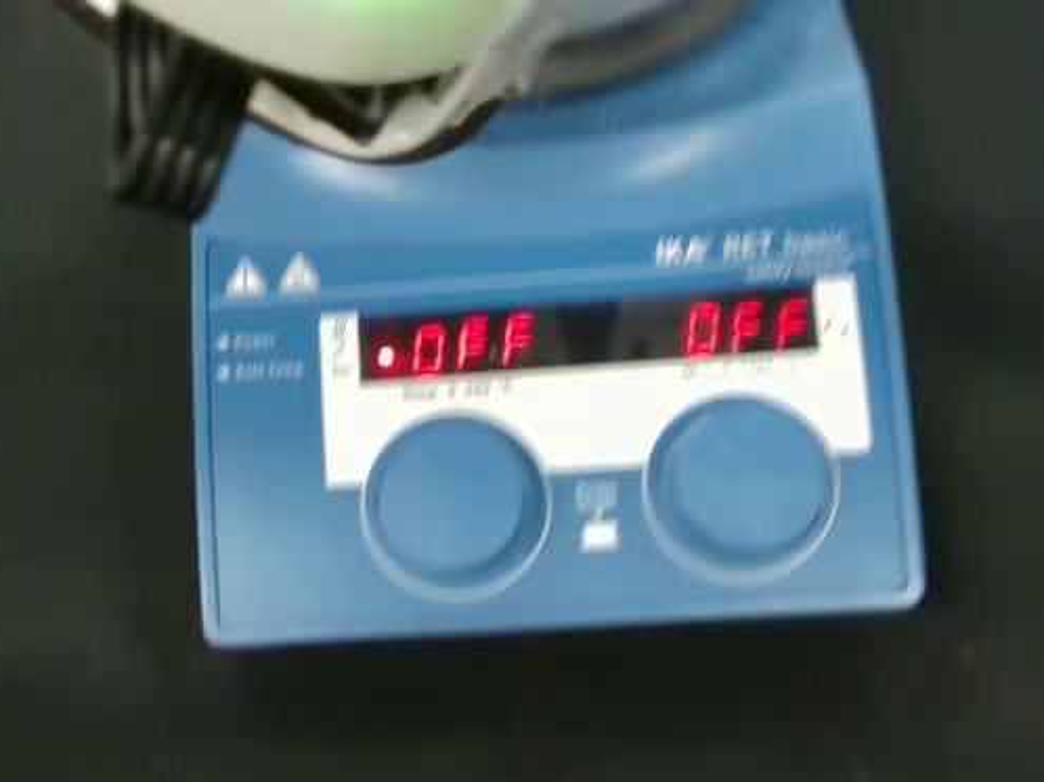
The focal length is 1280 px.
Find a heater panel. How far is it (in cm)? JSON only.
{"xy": [552, 565], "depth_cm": 27.9}
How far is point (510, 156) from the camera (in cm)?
30.9
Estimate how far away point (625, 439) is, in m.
0.284
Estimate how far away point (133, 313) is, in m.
0.349
